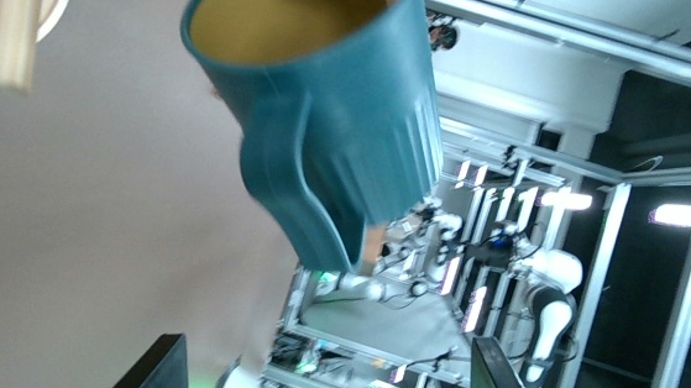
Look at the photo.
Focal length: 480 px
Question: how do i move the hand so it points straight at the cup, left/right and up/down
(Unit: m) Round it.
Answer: left by 0.00 m, up by 0.09 m

